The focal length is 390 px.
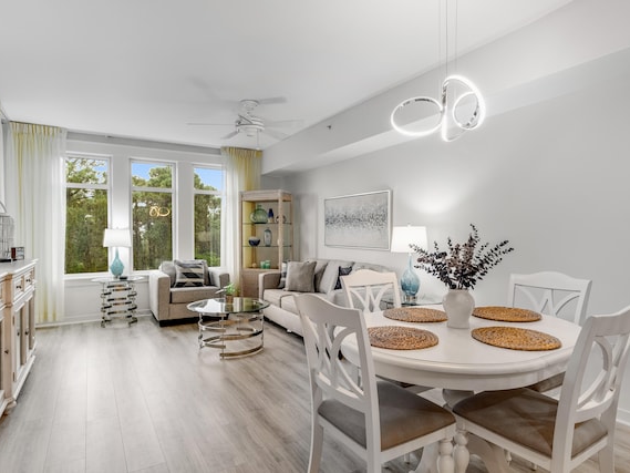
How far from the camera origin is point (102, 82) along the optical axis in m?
3.57

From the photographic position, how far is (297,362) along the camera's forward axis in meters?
3.67

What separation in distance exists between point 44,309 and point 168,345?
6.68ft

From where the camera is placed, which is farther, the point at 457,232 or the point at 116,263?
the point at 116,263

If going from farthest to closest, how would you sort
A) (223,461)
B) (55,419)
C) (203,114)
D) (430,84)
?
(203,114), (430,84), (55,419), (223,461)

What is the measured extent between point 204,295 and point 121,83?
9.40 ft

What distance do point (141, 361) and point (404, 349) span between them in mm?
3022

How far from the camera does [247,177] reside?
6.43m

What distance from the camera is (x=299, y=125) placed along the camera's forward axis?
4958mm

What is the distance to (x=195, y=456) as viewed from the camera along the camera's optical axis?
2118mm

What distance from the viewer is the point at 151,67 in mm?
3245

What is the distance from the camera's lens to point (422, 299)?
3952 mm

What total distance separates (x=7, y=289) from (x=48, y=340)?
218cm

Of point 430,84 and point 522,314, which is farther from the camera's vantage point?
point 430,84

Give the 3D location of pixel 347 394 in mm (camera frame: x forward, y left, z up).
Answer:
(1536, -127, -630)

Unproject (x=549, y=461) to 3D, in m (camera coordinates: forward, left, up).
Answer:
(1.39, -0.84, -0.80)

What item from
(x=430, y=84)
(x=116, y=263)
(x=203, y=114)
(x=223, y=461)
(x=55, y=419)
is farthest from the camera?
(x=116, y=263)

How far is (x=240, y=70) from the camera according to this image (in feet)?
10.9

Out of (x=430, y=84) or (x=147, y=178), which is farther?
(x=147, y=178)

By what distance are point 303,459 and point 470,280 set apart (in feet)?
4.28

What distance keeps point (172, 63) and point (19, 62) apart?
1.26 m

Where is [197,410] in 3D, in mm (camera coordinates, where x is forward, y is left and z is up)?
(2671, 818, -1209)

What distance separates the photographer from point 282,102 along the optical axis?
161 inches
